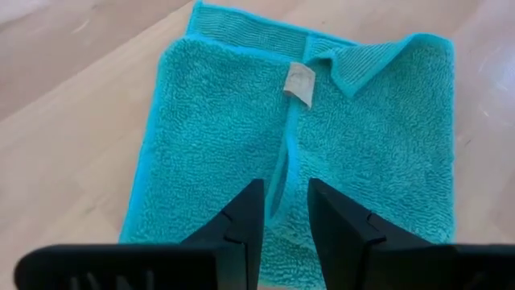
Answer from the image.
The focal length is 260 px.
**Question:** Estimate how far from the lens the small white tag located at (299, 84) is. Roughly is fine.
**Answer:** Roughly 157 millimetres from the viewpoint.

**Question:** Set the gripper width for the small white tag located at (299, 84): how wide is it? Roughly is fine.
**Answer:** I'd say 18 millimetres.

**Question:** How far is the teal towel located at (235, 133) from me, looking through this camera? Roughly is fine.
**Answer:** Around 149 millimetres.

